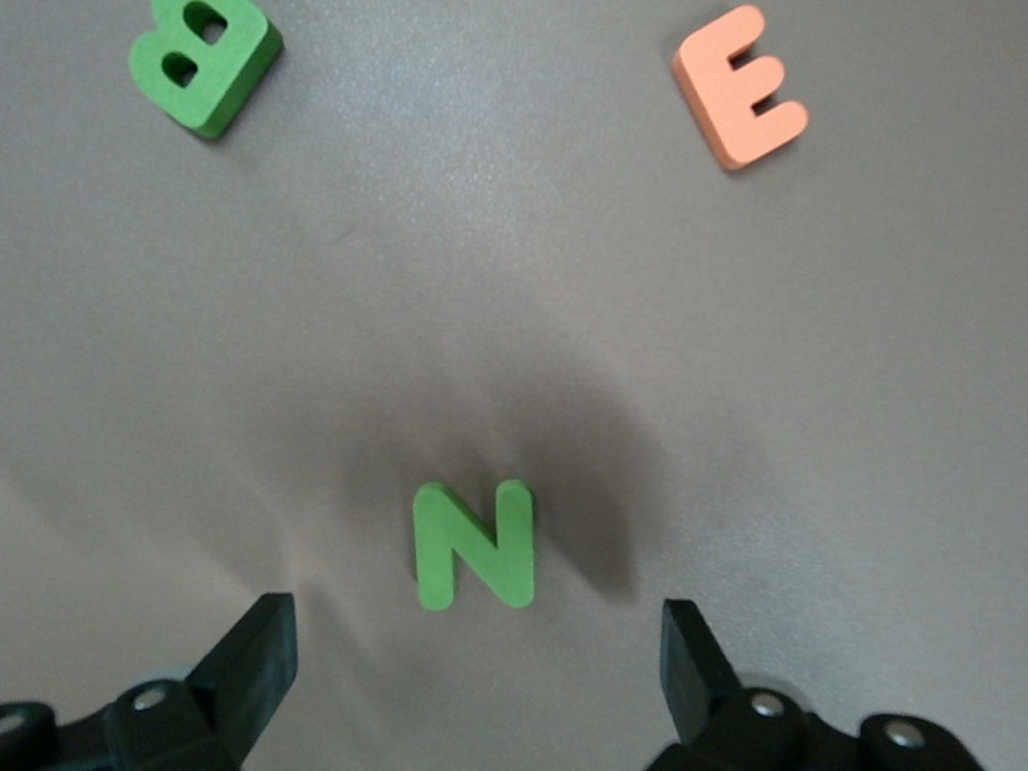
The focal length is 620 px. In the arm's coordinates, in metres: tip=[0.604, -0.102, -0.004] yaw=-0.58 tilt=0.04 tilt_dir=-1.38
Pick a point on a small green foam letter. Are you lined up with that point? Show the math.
Small green foam letter: at (447, 530)
Where the gripper would land: (480, 623)
Offset right in the picture ≈ -0.006 m
Offset up in the picture ≈ 0.028 m
Picture right, in the arm's axes = (cos(yaw), sin(yaw)) = (cos(-0.58), sin(-0.58)) = (0.836, -0.548)
Picture up, in the arm's axes = (-sin(yaw), cos(yaw)) = (0.548, 0.836)
Move = offset right * picture right + offset up * picture up = -0.006 * (0.836, -0.548) + 0.028 * (0.548, 0.836) = (0.010, 0.027) m
Target = tip + move = (0.604, -0.102) + (0.010, 0.027) = (0.614, -0.075) m
Length of the move = sqrt(0.010^2 + 0.027^2) = 0.029 m
Lined up (within 0.02 m)? 0.029 >= 0.02, so no
